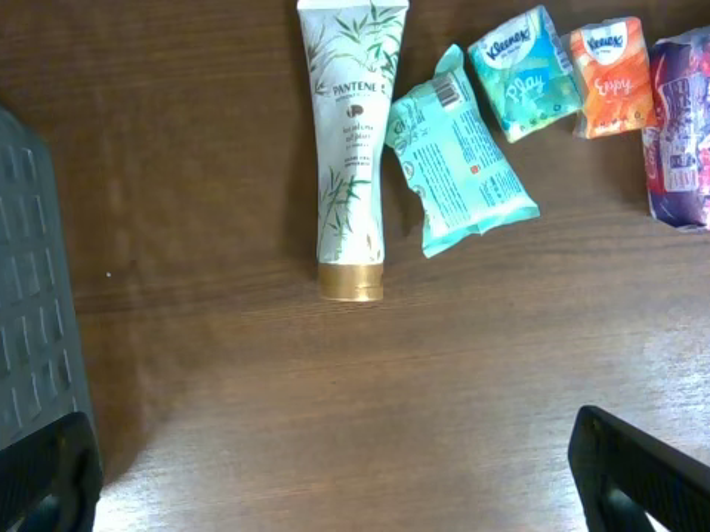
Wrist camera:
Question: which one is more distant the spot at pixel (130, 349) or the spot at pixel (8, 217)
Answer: spot at pixel (130, 349)

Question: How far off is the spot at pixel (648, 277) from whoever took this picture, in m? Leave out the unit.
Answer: 0.389

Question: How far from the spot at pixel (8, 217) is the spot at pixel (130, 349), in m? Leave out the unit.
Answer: 0.142

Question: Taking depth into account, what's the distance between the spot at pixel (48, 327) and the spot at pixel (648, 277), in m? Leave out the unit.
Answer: 0.449

